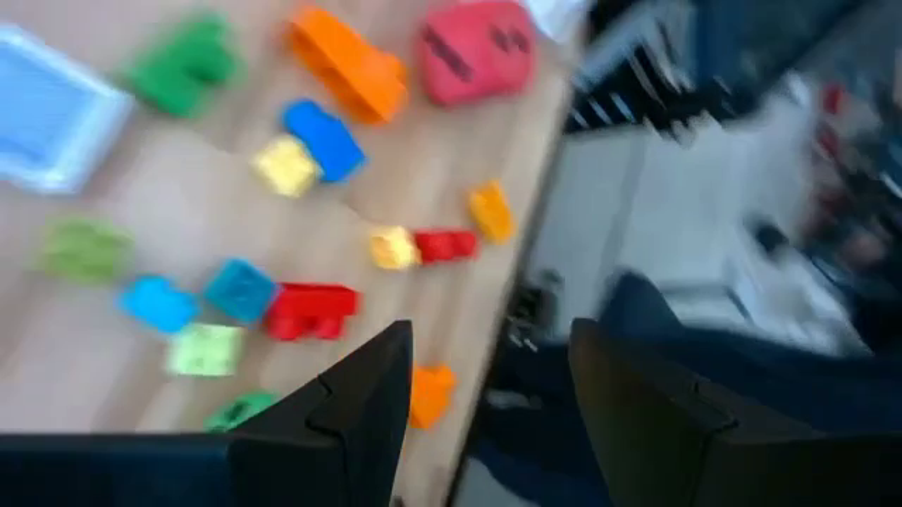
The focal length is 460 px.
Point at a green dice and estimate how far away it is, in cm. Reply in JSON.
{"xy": [86, 255], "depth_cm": 24.2}
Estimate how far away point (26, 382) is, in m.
0.24
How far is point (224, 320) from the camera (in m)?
0.31
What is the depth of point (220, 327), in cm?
29.0
